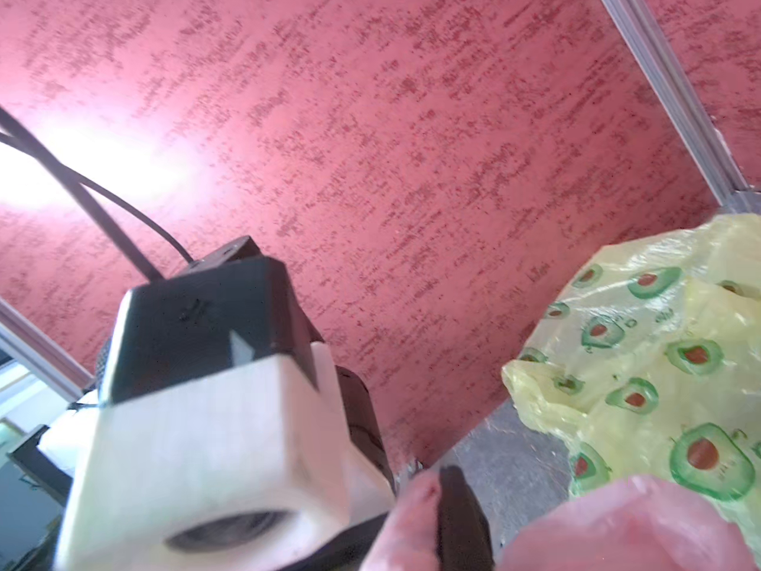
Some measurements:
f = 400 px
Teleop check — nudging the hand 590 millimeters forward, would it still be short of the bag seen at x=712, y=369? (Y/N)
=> N
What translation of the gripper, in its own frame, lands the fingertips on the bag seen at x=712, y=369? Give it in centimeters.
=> 27.4 right, then 16.7 down, then 24.4 forward
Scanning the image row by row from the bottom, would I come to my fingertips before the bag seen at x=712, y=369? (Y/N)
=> Y
